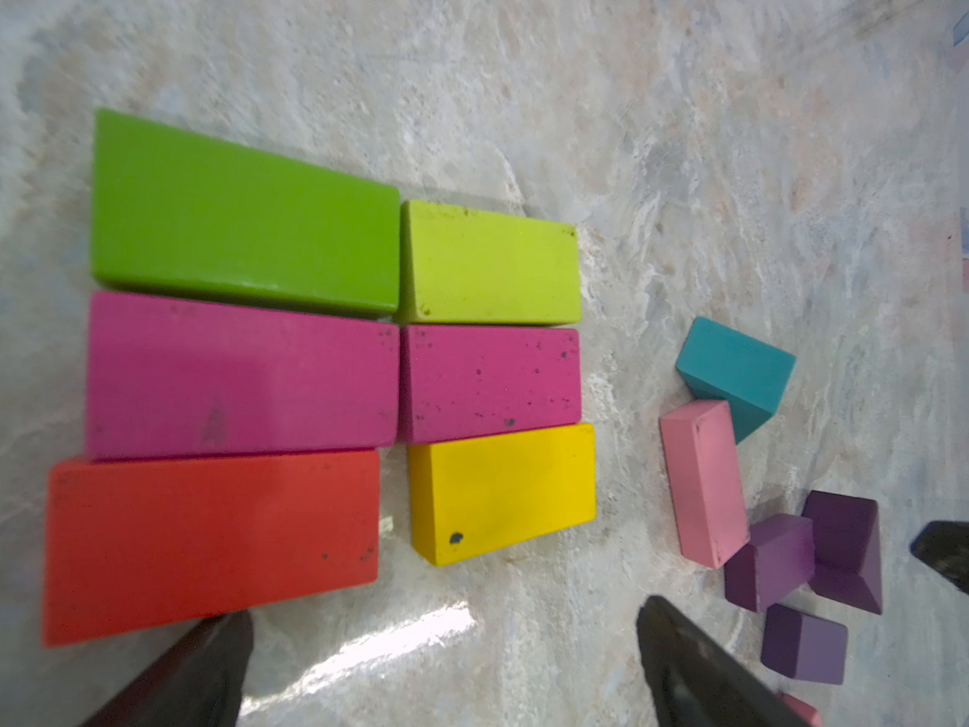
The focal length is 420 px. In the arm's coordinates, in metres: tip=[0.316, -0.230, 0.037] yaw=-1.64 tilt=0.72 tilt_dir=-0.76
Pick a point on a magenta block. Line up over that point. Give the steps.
Magenta block: at (486, 379)
Where the gripper would land: (402, 572)
Error right in the picture ≈ 0.017 m
Error up in the picture ≈ 0.051 m
Picture right, in the arm's axes = (cos(yaw), sin(yaw)) = (cos(-1.64), sin(-1.64)) = (-0.069, -0.998)
Picture up, in the arm's axes = (-sin(yaw), cos(yaw)) = (0.998, -0.069)
Move = error right × picture right + error up × picture up = 0.017 × (-0.069, -0.998) + 0.051 × (0.998, -0.069) = (0.050, -0.020) m
Target = tip + move = (0.316, -0.230) + (0.050, -0.020) = (0.366, -0.250) m
Distance to move = √(0.050² + (-0.020)²) = 0.054 m
Already lined up (within 0.02 m)? 0.054 ≥ 0.02, so no
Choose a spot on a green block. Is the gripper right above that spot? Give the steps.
Green block: at (218, 220)
Where the gripper would land: (402, 572)
Error right in the picture ≈ -0.049 m
Error up in the picture ≈ 0.080 m
Picture right, in the arm's axes = (cos(yaw), sin(yaw)) = (cos(-1.64), sin(-1.64)) = (-0.069, -0.998)
Picture up, in the arm's axes = (-sin(yaw), cos(yaw)) = (0.998, -0.069)
Move = error right × picture right + error up × picture up = -0.049 × (-0.069, -0.998) + 0.080 × (0.998, -0.069) = (0.083, 0.043) m
Target = tip + move = (0.316, -0.230) + (0.083, 0.043) = (0.399, -0.187) m
Distance to move = √(0.083² + 0.043²) = 0.093 m
Lined up (within 0.02 m)? 0.093 ≥ 0.02, so no
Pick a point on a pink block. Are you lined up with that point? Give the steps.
Pink block: at (210, 379)
Where the gripper would land: (402, 572)
Error right in the picture ≈ -0.049 m
Error up in the picture ≈ 0.050 m
Picture right, in the arm's axes = (cos(yaw), sin(yaw)) = (cos(-1.64), sin(-1.64)) = (-0.069, -0.998)
Picture up, in the arm's axes = (-sin(yaw), cos(yaw)) = (0.998, -0.069)
Move = error right × picture right + error up × picture up = -0.049 × (-0.069, -0.998) + 0.050 × (0.998, -0.069) = (0.053, 0.045) m
Target = tip + move = (0.316, -0.230) + (0.053, 0.045) = (0.369, -0.185) m
Distance to move = √(0.053² + 0.045²) = 0.070 m
Lined up (within 0.02 m)? 0.070 ≥ 0.02, so no
